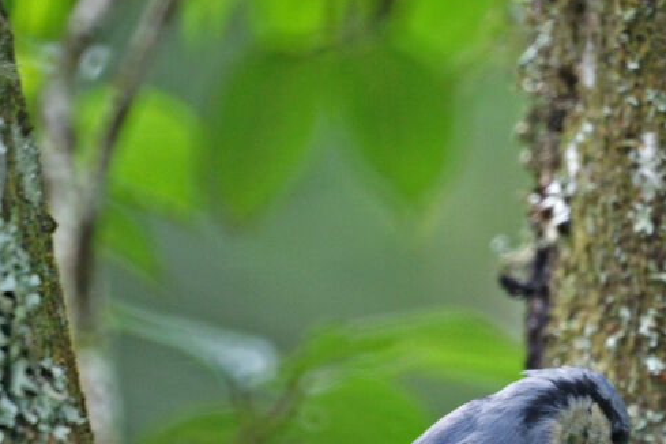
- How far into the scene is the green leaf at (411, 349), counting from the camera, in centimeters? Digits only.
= 58.7
